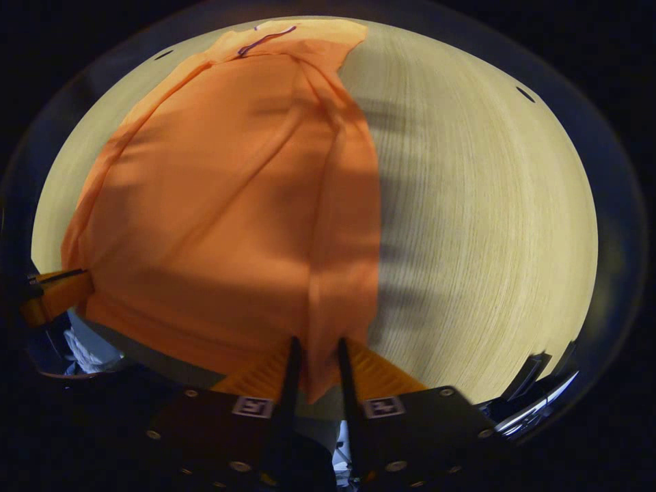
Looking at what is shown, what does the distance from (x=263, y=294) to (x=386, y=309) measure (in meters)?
0.081

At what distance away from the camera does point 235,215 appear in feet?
0.457

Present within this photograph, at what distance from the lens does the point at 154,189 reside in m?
0.139

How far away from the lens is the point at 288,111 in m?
0.144

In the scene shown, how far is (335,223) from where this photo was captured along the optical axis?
0.137 metres

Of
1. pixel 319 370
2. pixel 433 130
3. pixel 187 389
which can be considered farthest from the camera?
pixel 433 130

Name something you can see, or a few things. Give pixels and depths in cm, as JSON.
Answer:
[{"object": "shirt", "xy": [218, 205], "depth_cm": 13.8}]

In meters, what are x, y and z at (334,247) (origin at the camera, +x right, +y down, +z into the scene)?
(0.004, 0.001, 0.136)

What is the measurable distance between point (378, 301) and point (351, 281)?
0.024 meters

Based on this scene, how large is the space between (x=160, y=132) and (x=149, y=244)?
0.429 feet

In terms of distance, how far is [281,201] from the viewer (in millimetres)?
140

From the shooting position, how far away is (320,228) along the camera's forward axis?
136 millimetres

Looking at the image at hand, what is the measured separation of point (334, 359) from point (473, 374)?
131mm

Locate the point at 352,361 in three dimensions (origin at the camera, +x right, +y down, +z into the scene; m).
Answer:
(0.014, 0.070, 0.103)

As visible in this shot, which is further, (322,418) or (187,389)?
(322,418)

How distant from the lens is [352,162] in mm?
142

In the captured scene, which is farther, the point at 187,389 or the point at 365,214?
the point at 365,214

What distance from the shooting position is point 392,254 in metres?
0.138
